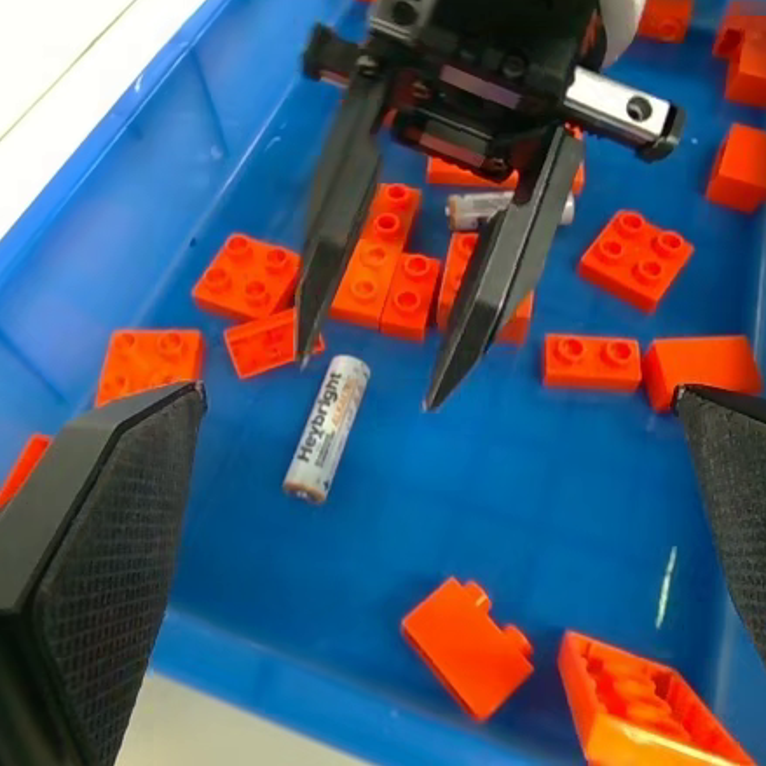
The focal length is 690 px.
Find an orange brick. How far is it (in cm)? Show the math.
Pixel: (700, 360)
Opposite edges: (644, 378), (752, 358)
Apparent span = √((752 − 644)² + (378 − 358)²) = 110 px
Actual span ≈ 3.3 cm
Depth = focal length × actual span ÷ apparent span = 690 × 3.3 ÷ 110 = 20.7 cm
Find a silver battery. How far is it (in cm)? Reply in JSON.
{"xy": [468, 210], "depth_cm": 24.5}
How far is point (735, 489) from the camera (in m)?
0.086
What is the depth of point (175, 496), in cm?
8.9
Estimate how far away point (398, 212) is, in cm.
25.2
